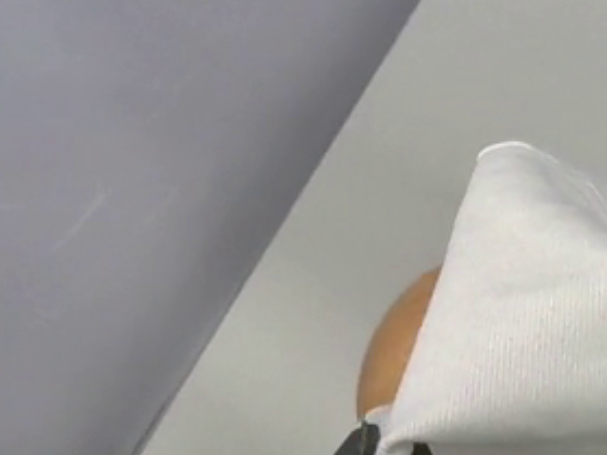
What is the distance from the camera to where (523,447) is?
0.428 feet

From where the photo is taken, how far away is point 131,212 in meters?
0.80

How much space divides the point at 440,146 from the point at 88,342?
14.58 inches

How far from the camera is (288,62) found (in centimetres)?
83.3

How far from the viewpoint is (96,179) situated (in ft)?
2.52

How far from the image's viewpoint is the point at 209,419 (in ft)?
2.57

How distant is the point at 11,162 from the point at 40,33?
10.2cm

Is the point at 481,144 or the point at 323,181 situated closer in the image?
the point at 481,144

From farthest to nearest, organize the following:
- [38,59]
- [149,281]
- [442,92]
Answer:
[149,281], [442,92], [38,59]

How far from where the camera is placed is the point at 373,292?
719mm

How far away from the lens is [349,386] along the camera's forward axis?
69.3 centimetres

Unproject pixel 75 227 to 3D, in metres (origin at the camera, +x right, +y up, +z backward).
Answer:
(-0.193, -0.003, -0.772)

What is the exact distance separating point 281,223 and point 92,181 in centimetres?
20.3

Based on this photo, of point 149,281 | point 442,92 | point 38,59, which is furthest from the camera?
point 149,281

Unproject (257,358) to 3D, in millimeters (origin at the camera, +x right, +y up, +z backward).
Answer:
(-40, -119, -776)

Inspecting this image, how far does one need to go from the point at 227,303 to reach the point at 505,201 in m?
0.76

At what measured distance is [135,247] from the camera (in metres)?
0.81

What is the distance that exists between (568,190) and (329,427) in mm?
557

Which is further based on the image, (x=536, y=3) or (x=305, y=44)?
(x=305, y=44)

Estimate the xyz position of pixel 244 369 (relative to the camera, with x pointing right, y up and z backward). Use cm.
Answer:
(-5.2, -12.9, -78.1)

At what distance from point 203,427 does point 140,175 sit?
23.2cm

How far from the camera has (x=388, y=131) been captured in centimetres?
78.9

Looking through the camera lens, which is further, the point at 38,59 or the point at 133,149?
the point at 133,149
